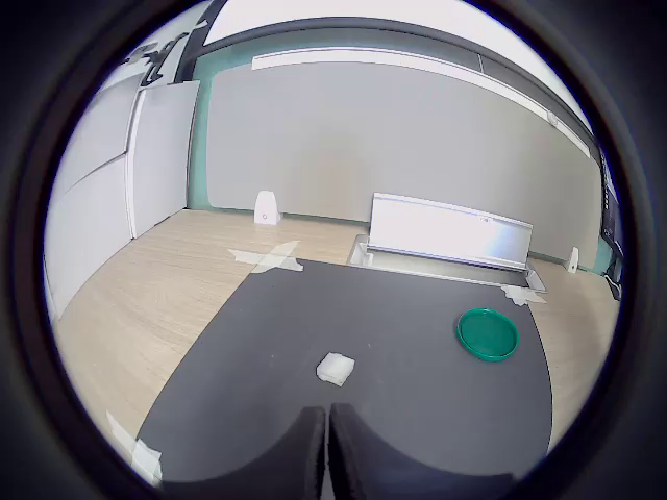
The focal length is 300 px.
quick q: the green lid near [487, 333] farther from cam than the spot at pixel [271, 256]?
No.

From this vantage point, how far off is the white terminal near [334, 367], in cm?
23.4

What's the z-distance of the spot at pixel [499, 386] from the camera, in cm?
20.6

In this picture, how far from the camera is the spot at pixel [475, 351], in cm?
25.0

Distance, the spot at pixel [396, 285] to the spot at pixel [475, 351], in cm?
14.5

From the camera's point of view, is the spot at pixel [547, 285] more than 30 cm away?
Yes.

